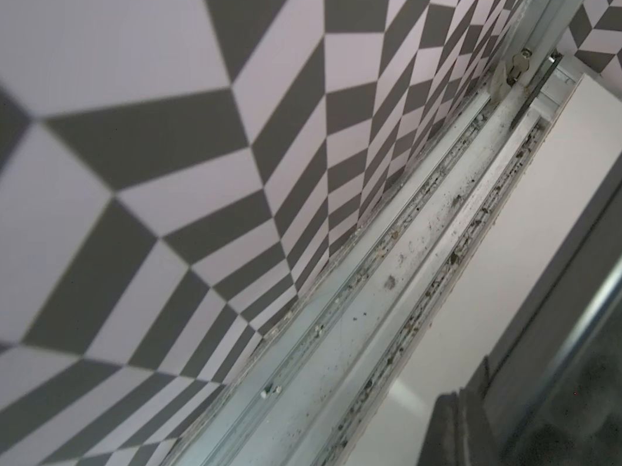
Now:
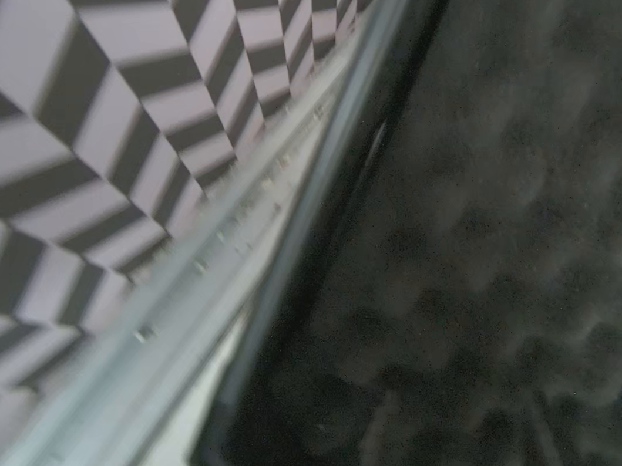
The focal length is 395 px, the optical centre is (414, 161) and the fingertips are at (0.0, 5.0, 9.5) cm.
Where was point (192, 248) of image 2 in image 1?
[316, 311]
